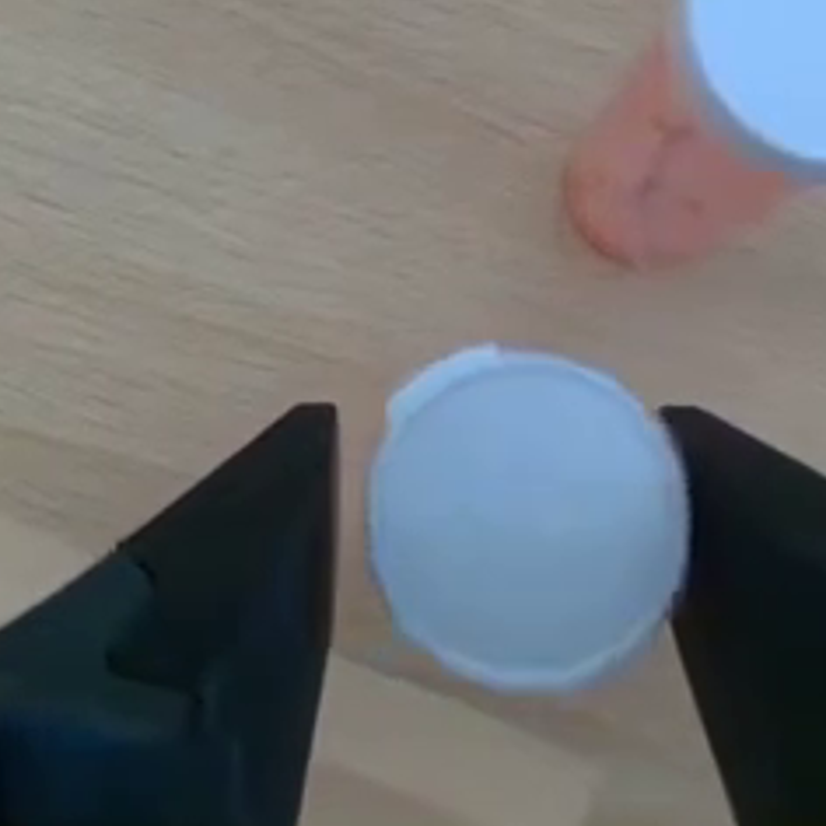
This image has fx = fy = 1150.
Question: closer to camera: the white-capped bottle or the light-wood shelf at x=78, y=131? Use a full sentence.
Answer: For the white-capped bottle versus the light-wood shelf, closer to the camera is the white-capped bottle.

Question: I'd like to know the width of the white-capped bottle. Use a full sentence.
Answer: The real-world width of the white-capped bottle is close to 0.026 m.

